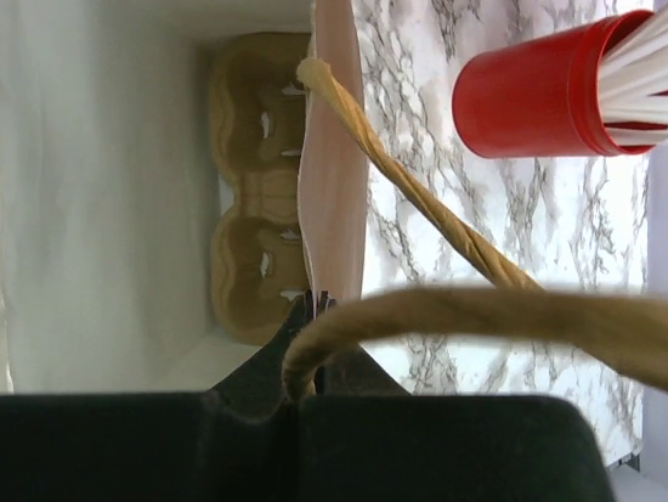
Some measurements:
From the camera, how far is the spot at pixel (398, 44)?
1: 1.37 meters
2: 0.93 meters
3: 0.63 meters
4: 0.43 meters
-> 4
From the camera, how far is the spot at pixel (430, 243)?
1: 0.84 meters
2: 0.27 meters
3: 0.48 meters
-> 3
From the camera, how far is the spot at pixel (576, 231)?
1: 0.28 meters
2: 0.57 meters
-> 2
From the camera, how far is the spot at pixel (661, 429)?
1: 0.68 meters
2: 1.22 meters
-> 1
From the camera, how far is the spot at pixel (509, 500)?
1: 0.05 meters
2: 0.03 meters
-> 2
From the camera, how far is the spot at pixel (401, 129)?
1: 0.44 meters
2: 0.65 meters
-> 1
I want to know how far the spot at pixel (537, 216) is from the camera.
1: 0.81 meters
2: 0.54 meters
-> 2
